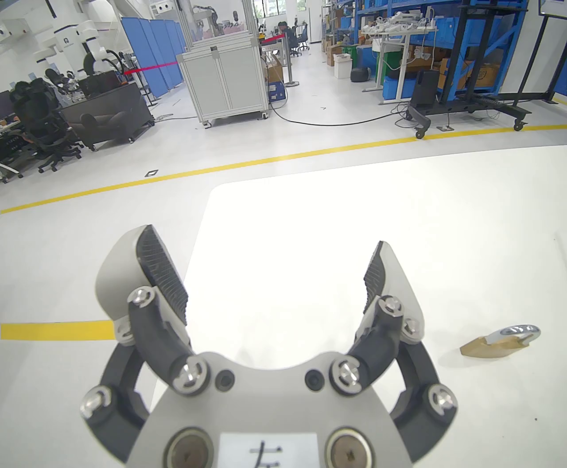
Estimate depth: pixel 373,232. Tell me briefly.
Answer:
0.31 m or so.
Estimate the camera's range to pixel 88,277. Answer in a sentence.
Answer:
Pixel 88,277 sits about 1.37 m away.
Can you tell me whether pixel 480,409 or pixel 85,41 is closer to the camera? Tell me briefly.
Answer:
Pixel 480,409, I think.
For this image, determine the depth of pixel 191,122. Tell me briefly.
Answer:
Somewhere near 3.42 m.
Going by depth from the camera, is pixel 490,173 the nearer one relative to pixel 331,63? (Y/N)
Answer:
Y.
